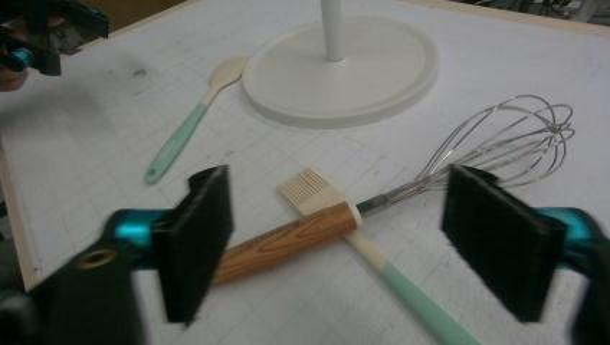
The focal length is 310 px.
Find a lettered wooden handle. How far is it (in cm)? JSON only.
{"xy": [276, 246], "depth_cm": 18.2}
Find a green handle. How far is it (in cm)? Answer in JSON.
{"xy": [171, 147], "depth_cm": 28.1}
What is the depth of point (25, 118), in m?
0.379
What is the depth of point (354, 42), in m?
0.355
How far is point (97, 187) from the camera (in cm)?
27.3
